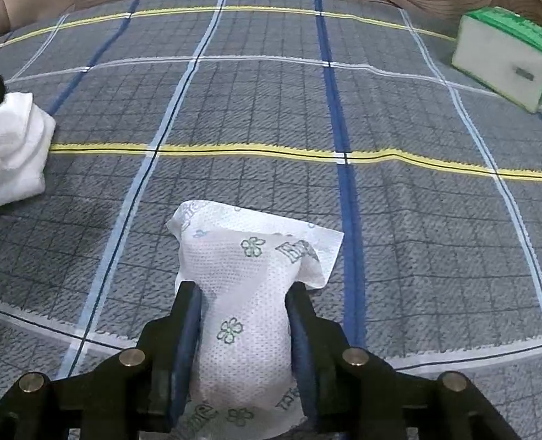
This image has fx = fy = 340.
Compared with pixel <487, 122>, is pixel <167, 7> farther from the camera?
Yes.

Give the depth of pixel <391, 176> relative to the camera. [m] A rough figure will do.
0.17 m.

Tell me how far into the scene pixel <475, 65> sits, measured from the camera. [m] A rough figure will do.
Roughly 0.25 m.

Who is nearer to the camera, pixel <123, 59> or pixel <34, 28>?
The nearer one is pixel <123, 59>.

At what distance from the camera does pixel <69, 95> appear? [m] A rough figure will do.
I'd estimate 0.22 m.

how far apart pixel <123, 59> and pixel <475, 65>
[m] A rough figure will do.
Approximately 0.32 m.

